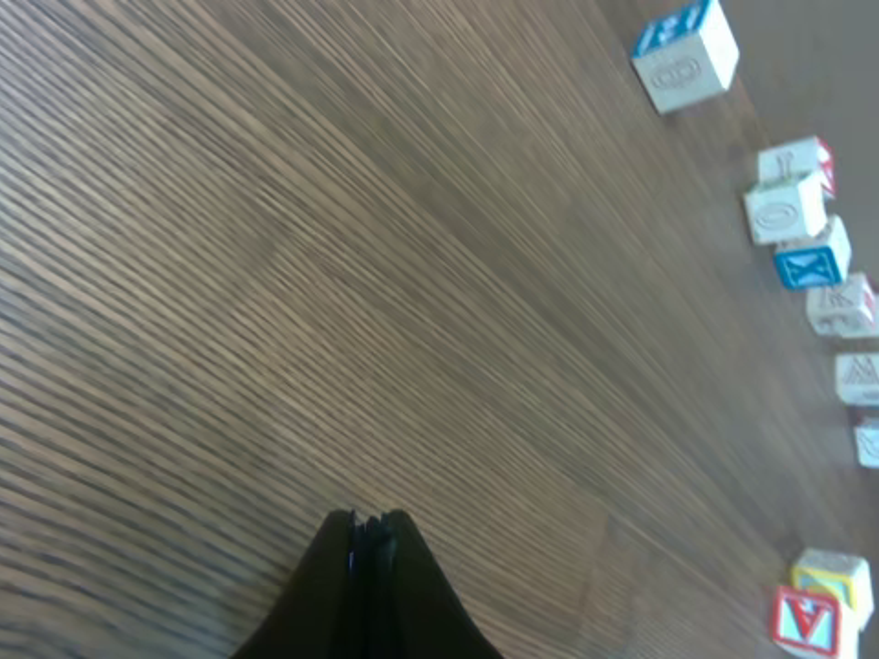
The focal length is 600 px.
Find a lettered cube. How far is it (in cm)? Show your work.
Location: (782, 202)
Endpoints: (779, 179), (790, 239)
Size in the image = √((790 − 779)² + (239 − 179)²) = 61 px
Real size ≈ 3.3 cm
Depth = focal length × real size / size in the image = 600 × 3.3 / 61 = 32.5 cm
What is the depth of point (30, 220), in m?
0.107
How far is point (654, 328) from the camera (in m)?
0.255
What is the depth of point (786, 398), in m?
0.358
